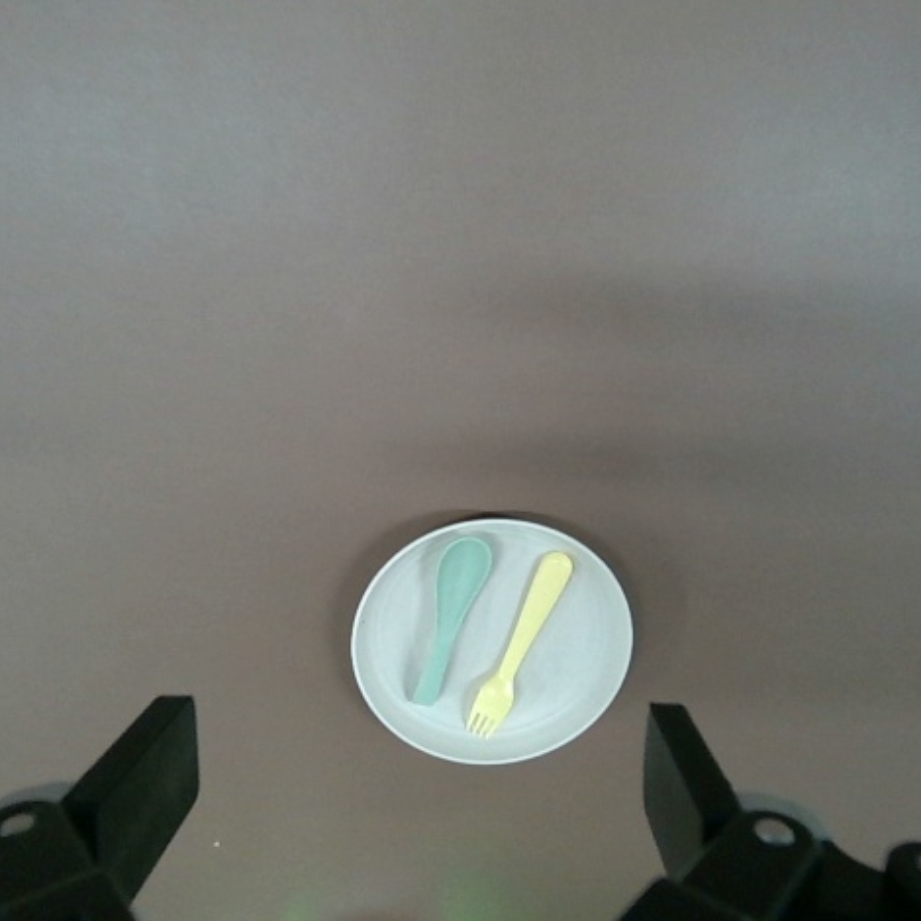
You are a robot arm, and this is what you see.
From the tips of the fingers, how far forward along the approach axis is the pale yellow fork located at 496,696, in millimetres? Roughly 385 millimetres
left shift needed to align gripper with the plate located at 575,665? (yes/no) No
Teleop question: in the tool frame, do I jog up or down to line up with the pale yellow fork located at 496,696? Down
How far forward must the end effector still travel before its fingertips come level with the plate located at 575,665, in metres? Roughly 0.394 metres
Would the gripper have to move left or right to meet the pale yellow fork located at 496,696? Right
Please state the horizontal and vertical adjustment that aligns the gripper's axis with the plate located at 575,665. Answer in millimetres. Right 88 millimetres, down 127 millimetres
